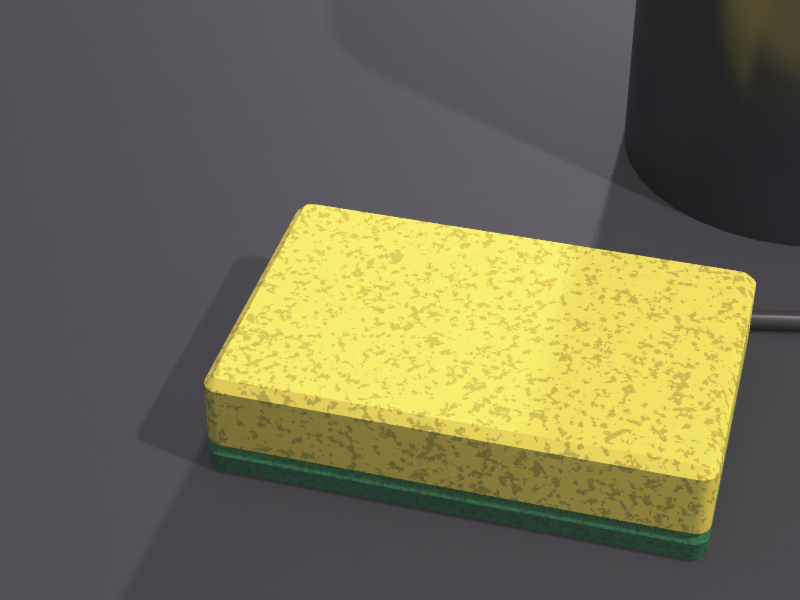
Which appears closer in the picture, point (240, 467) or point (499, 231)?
point (240, 467)

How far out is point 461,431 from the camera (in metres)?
0.362

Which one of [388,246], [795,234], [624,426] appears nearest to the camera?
[624,426]

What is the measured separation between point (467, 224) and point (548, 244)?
51 millimetres

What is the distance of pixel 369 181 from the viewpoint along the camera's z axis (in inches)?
18.58

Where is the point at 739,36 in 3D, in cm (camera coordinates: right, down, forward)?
(7.7, -6.0, 42.3)

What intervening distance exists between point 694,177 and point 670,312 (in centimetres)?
7.2

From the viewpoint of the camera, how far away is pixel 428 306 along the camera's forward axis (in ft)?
1.285

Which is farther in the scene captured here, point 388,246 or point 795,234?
point 795,234

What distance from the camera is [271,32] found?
532 millimetres

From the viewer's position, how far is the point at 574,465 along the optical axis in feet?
1.178

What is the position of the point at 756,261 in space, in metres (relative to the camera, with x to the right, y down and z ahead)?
(0.085, -0.009, 0.445)

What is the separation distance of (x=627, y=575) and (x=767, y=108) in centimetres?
12.5

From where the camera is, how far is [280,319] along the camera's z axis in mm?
388

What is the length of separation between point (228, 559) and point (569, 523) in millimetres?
68

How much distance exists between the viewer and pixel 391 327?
1.267ft

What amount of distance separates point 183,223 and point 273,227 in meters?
0.022

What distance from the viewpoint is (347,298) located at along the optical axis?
39.4cm

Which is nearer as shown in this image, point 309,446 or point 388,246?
point 309,446

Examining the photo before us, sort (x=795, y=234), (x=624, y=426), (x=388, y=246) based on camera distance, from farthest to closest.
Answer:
(x=795, y=234)
(x=388, y=246)
(x=624, y=426)

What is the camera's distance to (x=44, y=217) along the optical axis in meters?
0.459

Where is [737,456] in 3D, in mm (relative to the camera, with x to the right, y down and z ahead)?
(71, 33, 391)
